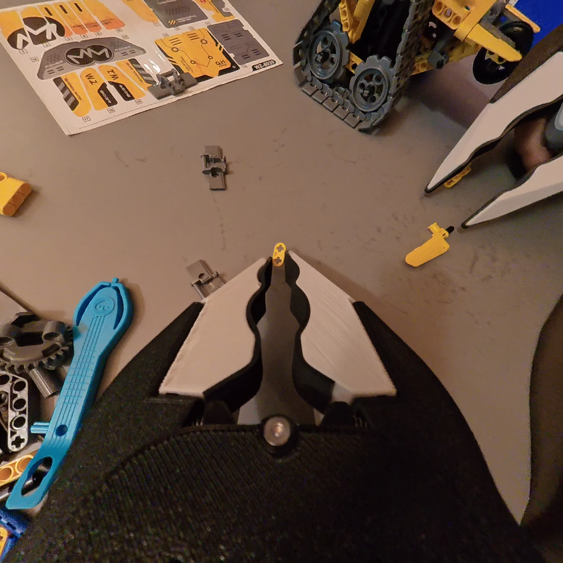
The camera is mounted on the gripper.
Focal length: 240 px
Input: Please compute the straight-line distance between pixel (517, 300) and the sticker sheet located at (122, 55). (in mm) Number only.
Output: 377
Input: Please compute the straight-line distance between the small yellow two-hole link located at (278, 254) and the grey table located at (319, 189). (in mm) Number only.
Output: 74
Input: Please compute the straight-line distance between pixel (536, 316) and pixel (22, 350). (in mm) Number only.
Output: 337
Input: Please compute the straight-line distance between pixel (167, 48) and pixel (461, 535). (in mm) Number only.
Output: 314
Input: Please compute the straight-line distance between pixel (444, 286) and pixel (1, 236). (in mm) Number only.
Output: 295
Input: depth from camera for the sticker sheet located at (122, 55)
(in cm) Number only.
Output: 18.9
